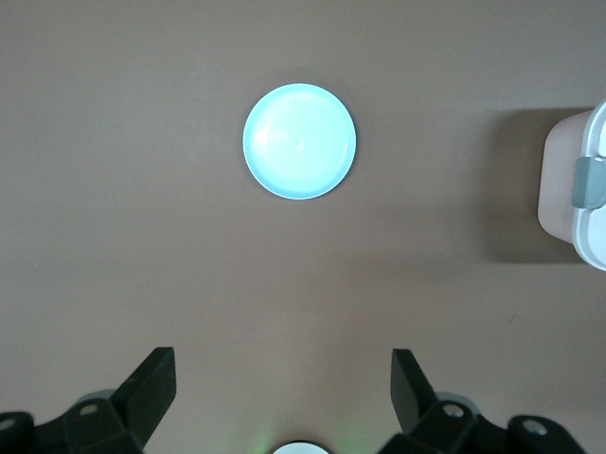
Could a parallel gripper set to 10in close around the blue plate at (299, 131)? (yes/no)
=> Yes
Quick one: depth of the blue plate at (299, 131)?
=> Around 0.607m.
